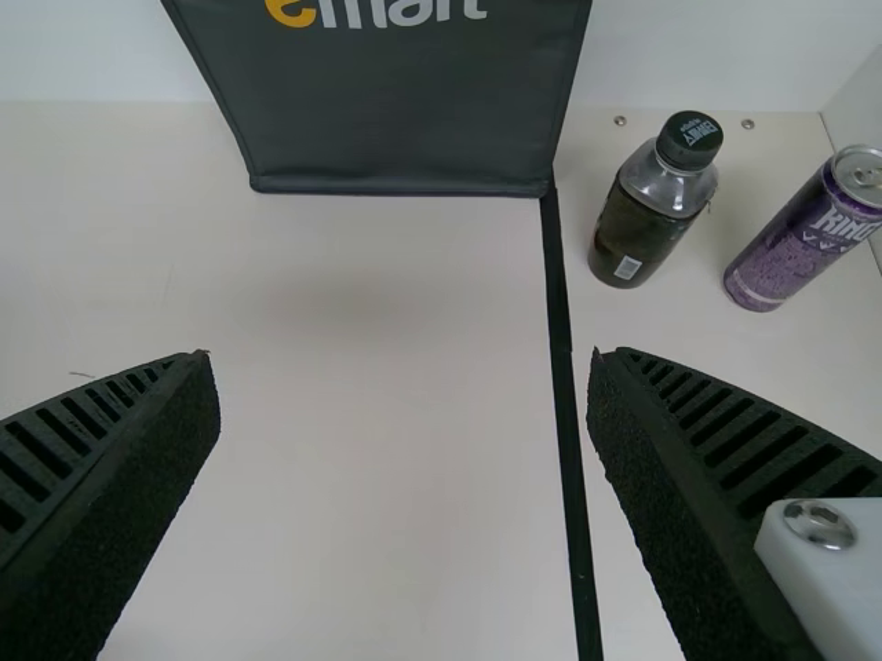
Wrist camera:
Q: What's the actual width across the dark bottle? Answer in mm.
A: About 68mm.
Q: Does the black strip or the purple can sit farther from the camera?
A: The black strip is the farther one.
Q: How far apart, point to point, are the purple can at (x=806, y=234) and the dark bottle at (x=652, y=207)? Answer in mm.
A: Roughly 117mm in a straight line.
